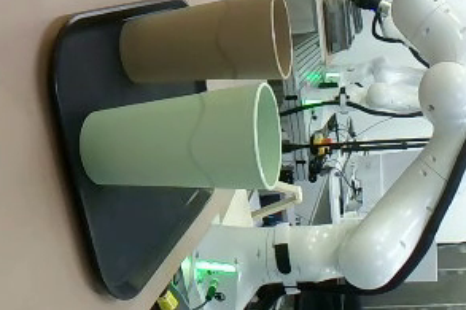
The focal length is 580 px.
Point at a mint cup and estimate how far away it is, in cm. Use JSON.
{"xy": [217, 137], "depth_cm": 41.6}
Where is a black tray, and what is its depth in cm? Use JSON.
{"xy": [132, 224], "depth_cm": 59.8}
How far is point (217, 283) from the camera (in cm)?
108.1
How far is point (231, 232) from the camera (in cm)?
108.3
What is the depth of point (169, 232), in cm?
65.3
